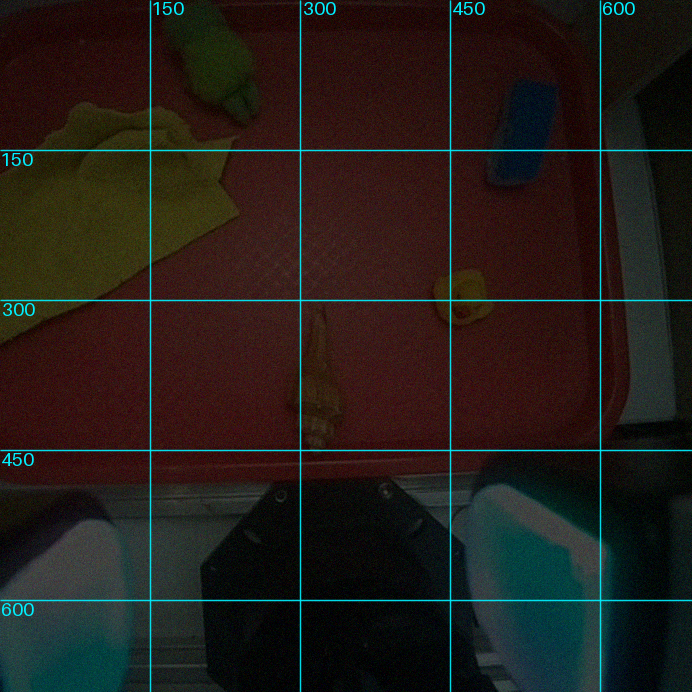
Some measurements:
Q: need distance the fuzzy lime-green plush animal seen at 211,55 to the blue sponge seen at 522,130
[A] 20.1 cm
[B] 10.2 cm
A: [A] 20.1 cm
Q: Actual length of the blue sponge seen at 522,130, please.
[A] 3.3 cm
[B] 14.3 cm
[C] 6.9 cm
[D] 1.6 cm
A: [C] 6.9 cm
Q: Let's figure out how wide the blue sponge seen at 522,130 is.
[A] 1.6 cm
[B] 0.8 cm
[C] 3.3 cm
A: [C] 3.3 cm
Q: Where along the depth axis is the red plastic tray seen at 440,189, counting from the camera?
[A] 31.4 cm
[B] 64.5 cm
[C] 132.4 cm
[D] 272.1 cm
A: [A] 31.4 cm
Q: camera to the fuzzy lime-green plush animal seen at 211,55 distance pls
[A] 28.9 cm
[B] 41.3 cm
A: [A] 28.9 cm
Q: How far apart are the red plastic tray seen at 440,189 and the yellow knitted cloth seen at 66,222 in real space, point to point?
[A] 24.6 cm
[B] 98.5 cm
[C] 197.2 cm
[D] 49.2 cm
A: [A] 24.6 cm
